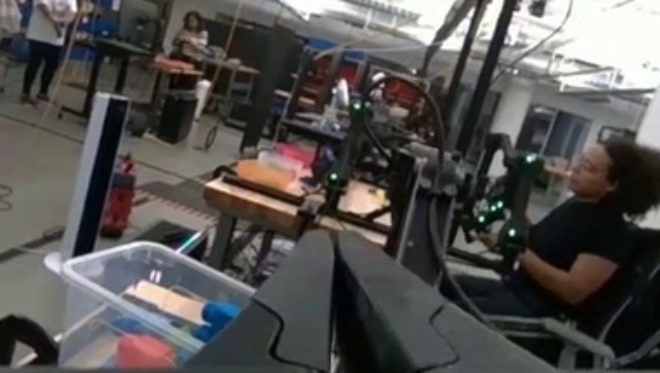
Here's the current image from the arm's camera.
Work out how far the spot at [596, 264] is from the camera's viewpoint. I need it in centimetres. 210.5 centimetres.
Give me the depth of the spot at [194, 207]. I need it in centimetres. 392.7 centimetres.
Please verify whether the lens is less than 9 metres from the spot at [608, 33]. Yes.
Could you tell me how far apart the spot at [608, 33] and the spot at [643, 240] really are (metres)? 3.342 metres.
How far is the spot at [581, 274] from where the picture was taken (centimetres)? 211.8 centimetres.
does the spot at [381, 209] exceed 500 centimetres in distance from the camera No.
